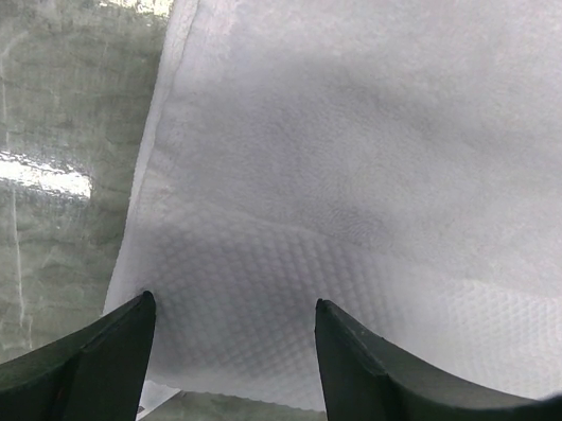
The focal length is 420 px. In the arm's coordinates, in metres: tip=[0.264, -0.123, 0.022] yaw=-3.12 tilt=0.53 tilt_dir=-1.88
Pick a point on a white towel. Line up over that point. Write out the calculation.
White towel: at (380, 158)
Going straight down, the gripper lands at: (232, 303)
Offset right in the image ≈ 0.050 m
Offset up in the image ≈ 0.051 m
Image right, in the arm's axes = (cos(yaw), sin(yaw)) = (cos(-3.12), sin(-3.12)) = (-1.000, -0.022)
Image up, in the arm's axes = (-sin(yaw), cos(yaw)) = (0.022, -1.000)
Move = offset right × image right + offset up × image up = 0.050 × (-1.000, -0.022) + 0.051 × (0.022, -1.000) = (-0.049, -0.052) m
Target = tip + move = (0.264, -0.123) + (-0.049, -0.052) = (0.215, -0.175) m
Distance to move = √((-0.049)² + (-0.052)²) = 0.071 m
Lined up before moving (within 0.02 m)? 0.071 ≥ 0.02, so no
